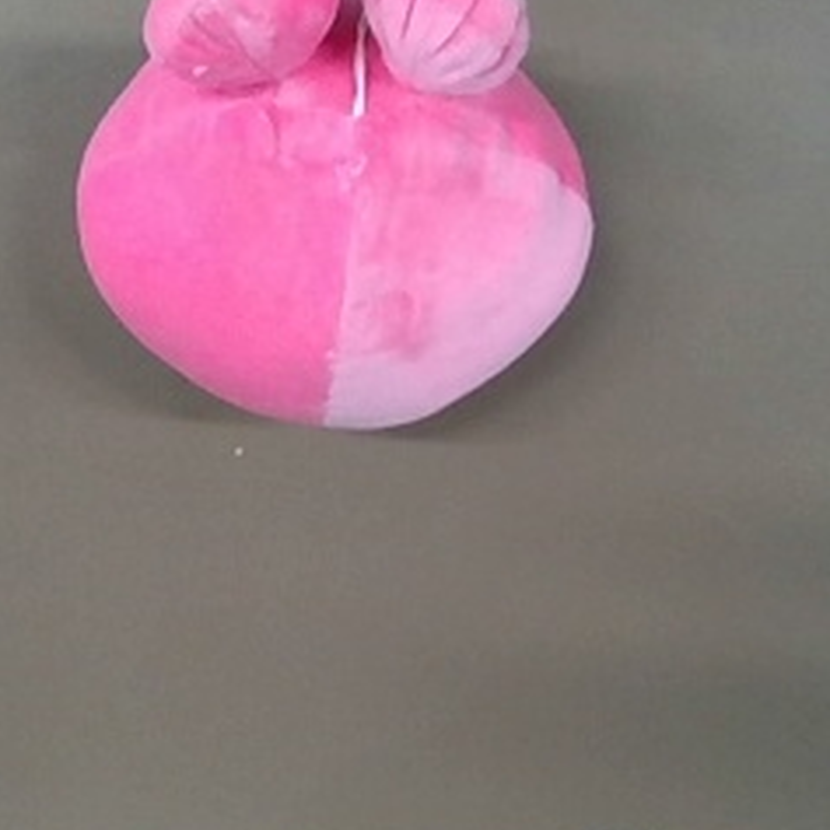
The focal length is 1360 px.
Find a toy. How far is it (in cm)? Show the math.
Pixel: (341, 215)
Endpoints: (78, 182), (586, 182)
Size in the image = 586 - 78 = 508 px
Physical size ~ 17.8 cm
Depth = focal length * physical size / size in the image = 1360 * 17.8 / 508 = 47.7 cm
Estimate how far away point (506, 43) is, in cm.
40.0
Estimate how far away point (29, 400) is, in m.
0.589
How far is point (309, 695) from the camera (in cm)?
60.7
